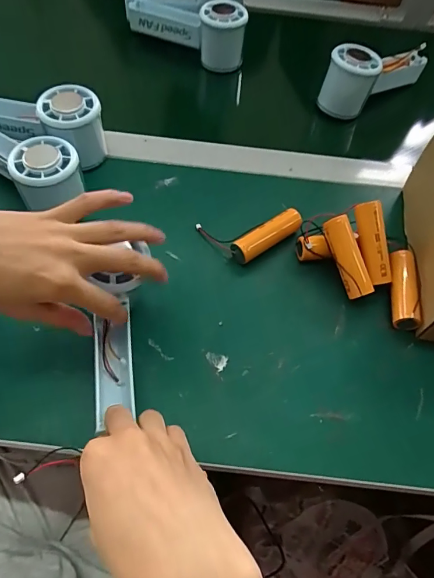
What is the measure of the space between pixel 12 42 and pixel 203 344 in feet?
2.22

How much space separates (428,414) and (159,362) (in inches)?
8.40

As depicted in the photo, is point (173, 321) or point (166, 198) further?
point (166, 198)

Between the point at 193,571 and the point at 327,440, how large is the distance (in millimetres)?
170

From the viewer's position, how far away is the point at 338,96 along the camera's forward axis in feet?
1.65

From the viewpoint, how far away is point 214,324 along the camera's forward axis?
1.150 ft

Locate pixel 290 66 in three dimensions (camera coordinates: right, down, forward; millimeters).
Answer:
(126, -380, 746)

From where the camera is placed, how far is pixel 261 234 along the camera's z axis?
385mm

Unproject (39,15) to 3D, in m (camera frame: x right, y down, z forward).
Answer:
(-0.273, -0.420, 0.669)

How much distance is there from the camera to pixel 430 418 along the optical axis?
12.44 inches

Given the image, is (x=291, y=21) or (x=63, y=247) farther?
(x=291, y=21)

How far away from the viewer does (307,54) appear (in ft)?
2.36

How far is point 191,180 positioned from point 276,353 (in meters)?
0.21

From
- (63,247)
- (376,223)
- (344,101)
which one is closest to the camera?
(63,247)

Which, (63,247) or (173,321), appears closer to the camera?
(63,247)

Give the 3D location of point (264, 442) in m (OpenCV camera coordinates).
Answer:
(0.036, 0.115, 0.301)

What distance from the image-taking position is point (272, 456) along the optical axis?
0.30 m

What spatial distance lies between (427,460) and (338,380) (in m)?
0.08

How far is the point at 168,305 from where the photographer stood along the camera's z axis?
359mm

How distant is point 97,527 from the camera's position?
181 millimetres

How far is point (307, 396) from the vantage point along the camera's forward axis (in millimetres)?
321

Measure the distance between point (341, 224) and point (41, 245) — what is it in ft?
0.77

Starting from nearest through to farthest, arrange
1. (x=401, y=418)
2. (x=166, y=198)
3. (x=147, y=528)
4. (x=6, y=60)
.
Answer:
(x=147, y=528) < (x=401, y=418) < (x=166, y=198) < (x=6, y=60)
